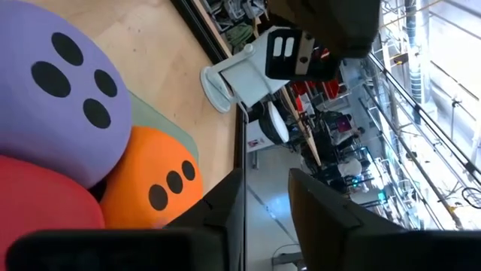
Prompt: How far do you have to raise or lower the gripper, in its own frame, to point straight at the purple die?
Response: up by 0.037 m

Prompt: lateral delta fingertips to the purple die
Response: left by 0.094 m

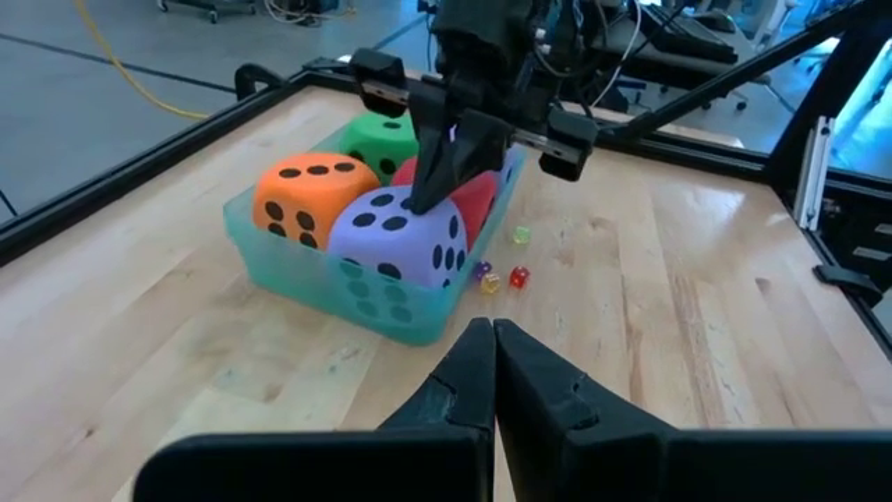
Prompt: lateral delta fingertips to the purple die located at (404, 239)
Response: left by 0.041 m

